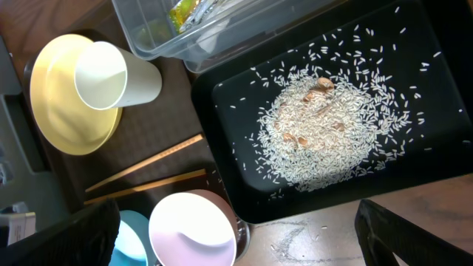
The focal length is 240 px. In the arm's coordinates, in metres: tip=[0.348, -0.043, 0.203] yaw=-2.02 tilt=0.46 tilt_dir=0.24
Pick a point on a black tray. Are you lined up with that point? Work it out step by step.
Black tray: pixel (444, 83)
Spot straight below the gripper: (286, 147)
Gap right in the image ≈ 0.155 m
Gap up in the image ≈ 0.072 m
Image right, in the arm's axes = (cos(yaw), sin(yaw)) = (cos(-2.02), sin(-2.02)) = (-0.434, -0.901)
Image up, in the arm's axes = (-sin(yaw), cos(yaw)) = (0.901, -0.434)
Move = gap right × image right + gap up × image up = 0.155 × (-0.434, -0.901) + 0.072 × (0.901, -0.434) = (-0.002, -0.171) m
New position = tip + move = (0.348, -0.043) + (-0.002, -0.171) = (0.346, -0.214) m
Distance to move = √((-0.002)² + (-0.171)²) = 0.171 m
Lined up (within 0.02 m)? 0.171 ≥ 0.02, so no
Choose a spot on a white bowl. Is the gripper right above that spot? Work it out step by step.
White bowl: pixel (193, 220)
Spot straight below the gripper: (286, 147)
Gap right in the image ≈ -0.128 m
Gap up in the image ≈ -0.110 m
Image right, in the arm's axes = (cos(yaw), sin(yaw)) = (cos(-2.02), sin(-2.02)) = (-0.434, -0.901)
Image up, in the arm's axes = (-sin(yaw), cos(yaw)) = (0.901, -0.434)
Move = gap right × image right + gap up × image up = -0.128 × (-0.434, -0.901) + (-0.110) × (0.901, -0.434) = (-0.044, 0.163) m
New position = tip + move = (0.348, -0.043) + (-0.044, 0.163) = (0.304, 0.120) m
Distance to move = √((-0.044)² + 0.163²) = 0.169 m
Lined up (within 0.02 m)? 0.169 ≥ 0.02, so no
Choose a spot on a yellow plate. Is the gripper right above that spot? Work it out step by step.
Yellow plate: pixel (77, 128)
Spot straight below the gripper: (286, 147)
Gap right in the image ≈ -0.337 m
Gap up in the image ≈ 0.016 m
Image right, in the arm's axes = (cos(yaw), sin(yaw)) = (cos(-2.02), sin(-2.02)) = (-0.434, -0.901)
Image up, in the arm's axes = (-sin(yaw), cos(yaw)) = (0.901, -0.434)
Move = gap right × image right + gap up × image up = -0.337 × (-0.434, -0.901) + 0.016 × (0.901, -0.434) = (0.161, 0.297) m
New position = tip + move = (0.348, -0.043) + (0.161, 0.297) = (0.509, 0.254) m
Distance to move = √(0.161² + 0.297²) = 0.338 m
Lined up (within 0.02 m)? 0.338 ≥ 0.02, so no
